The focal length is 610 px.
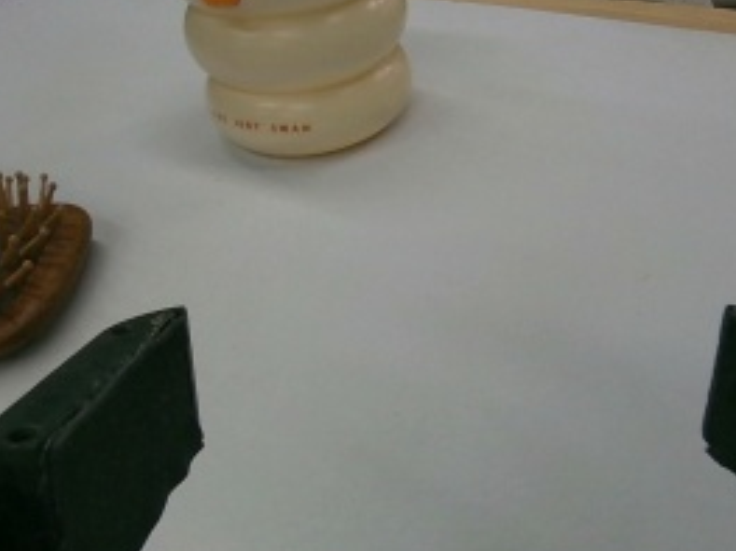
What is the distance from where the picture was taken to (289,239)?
249 mm

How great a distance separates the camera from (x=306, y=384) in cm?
19.2

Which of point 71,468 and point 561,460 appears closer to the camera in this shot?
point 71,468

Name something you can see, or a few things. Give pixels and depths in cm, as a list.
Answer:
- cup [298, 57]: 25.6 cm

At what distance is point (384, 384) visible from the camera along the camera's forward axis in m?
0.188

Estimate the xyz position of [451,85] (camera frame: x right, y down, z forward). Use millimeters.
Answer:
(46, -104, 333)

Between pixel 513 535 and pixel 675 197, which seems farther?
pixel 675 197

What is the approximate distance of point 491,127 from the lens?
11.62 inches

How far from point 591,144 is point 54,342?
23.5 cm

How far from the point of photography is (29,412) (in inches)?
2.65

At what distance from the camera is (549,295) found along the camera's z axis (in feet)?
0.679

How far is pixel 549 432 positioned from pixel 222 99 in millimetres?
208

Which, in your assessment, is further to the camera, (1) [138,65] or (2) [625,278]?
(1) [138,65]

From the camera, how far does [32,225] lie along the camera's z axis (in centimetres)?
23.4

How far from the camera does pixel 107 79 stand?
396 mm

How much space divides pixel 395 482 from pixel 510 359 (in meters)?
0.054

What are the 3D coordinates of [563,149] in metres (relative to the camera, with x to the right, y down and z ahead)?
(0.089, -0.057, 0.272)

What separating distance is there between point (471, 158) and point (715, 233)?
0.107 metres
